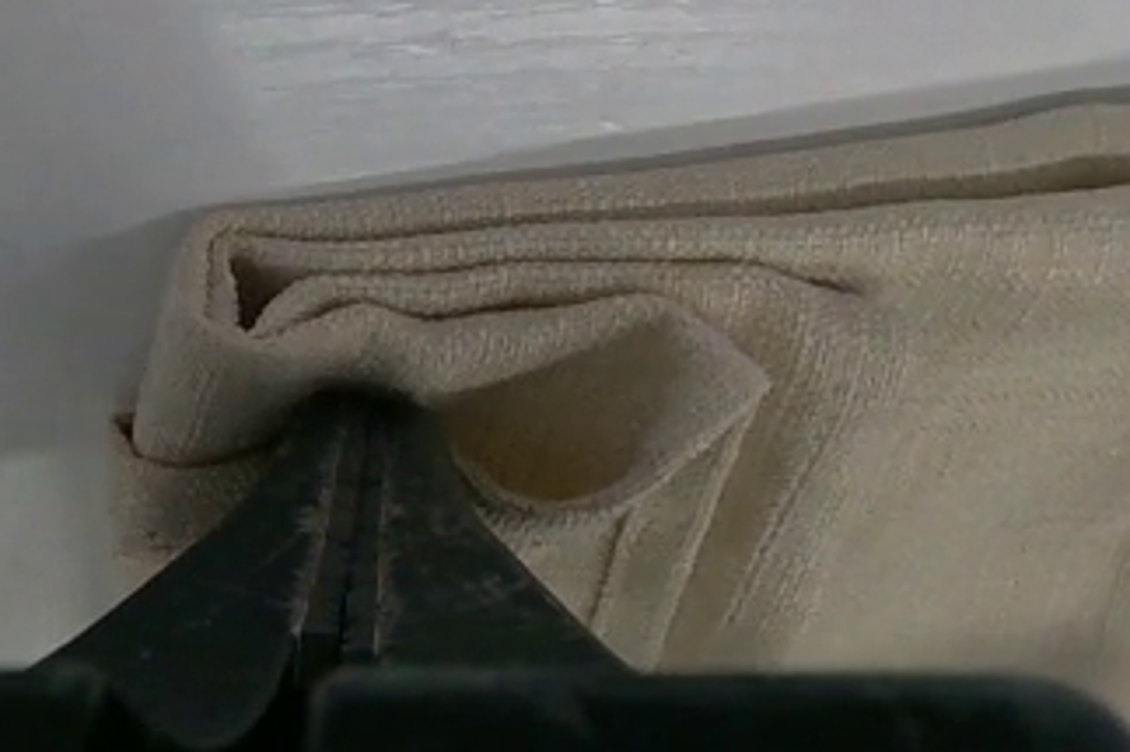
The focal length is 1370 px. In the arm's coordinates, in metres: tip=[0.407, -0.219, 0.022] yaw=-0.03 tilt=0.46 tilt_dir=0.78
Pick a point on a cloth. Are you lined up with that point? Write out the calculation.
Cloth: pixel (942, 400)
Spot straight below the gripper: (357, 390)
Gap right in the picture ≈ 0.074 m
Gap up in the picture ≈ -0.015 m
Picture right, in the arm's axes = (cos(yaw), sin(yaw)) = (cos(-0.03), sin(-0.03)) = (1.000, -0.030)
Picture up, in the arm's axes = (-sin(yaw), cos(yaw)) = (0.030, 1.000)
Move = gap right × picture right + gap up × picture up = 0.074 × (1.000, -0.030) + (-0.015) × (0.030, 1.000) = (0.074, -0.017) m
Target = tip + move = (0.407, -0.219) + (0.074, -0.017) = (0.481, -0.236) m
Distance to move = √(0.074² + (-0.017)²) = 0.076 m
Lined up (within 0.02 m)? 0.076 ≥ 0.02, so no
